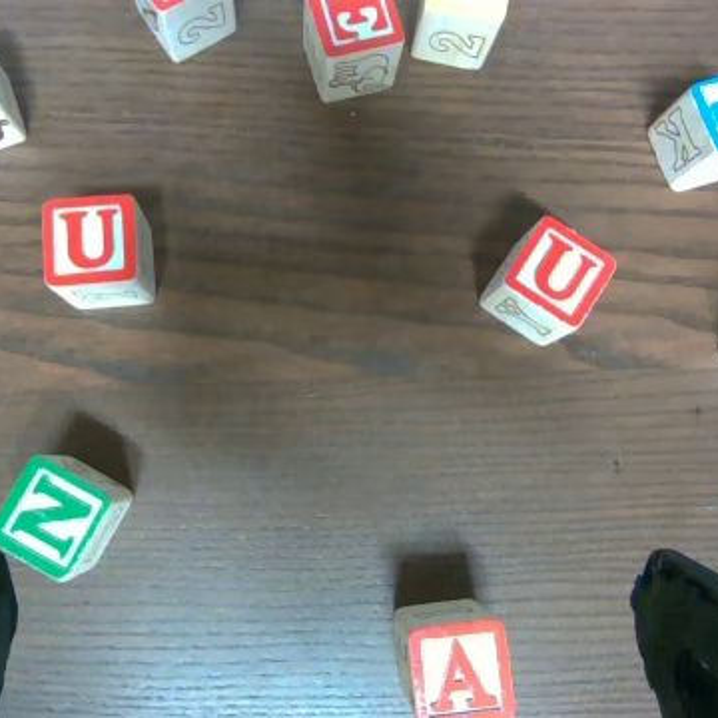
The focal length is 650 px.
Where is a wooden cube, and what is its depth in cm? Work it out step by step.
Position in the image: (447, 635)
Opposite edges: (400, 667), (509, 656)
Span in the image = √((509 - 400)² + (667 - 656)²) = 110 px
Real span ≈ 3.3 cm
Depth = focal length × real span / span in the image = 650 × 3.3 / 110 = 19.5 cm
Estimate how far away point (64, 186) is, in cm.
24.5
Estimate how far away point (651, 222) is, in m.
0.253
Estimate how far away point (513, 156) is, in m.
0.254
